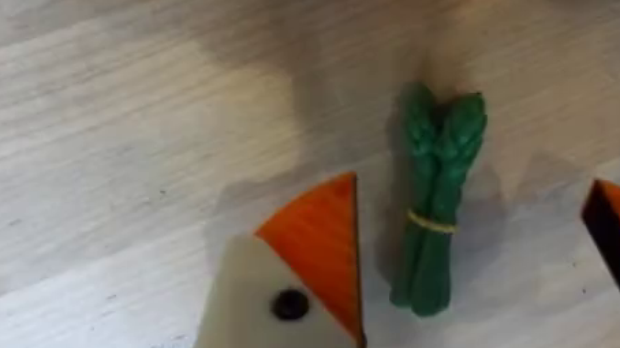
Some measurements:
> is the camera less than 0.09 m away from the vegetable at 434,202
Nope.
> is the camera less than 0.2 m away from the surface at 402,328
Nope.
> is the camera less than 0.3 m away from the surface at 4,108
Yep.
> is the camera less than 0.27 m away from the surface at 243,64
Yep.
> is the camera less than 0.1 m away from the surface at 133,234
Nope.
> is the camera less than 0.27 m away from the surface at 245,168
Yep.
